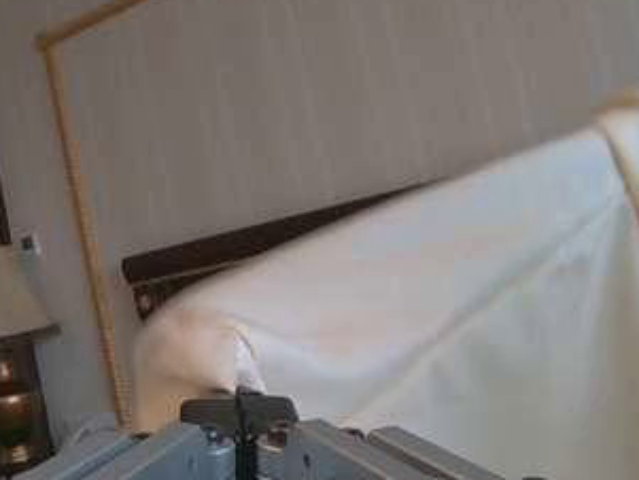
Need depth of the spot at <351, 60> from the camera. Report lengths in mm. It's roughly 2206 mm from the lens.
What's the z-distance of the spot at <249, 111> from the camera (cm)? The camera is 236.6 cm from the spot at <249, 111>.
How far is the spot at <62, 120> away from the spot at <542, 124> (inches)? Approximately 60.3 in.
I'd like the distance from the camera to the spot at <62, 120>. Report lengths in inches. Approximately 106.2 in.
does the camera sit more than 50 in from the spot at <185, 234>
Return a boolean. true
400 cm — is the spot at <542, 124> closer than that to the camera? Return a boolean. true
